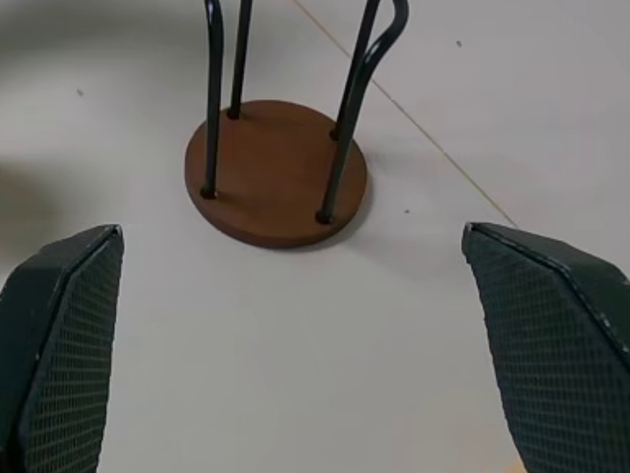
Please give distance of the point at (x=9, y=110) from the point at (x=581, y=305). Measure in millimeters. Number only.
348
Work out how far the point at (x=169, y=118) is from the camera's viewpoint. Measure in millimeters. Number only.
367
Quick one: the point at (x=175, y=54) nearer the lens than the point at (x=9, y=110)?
no
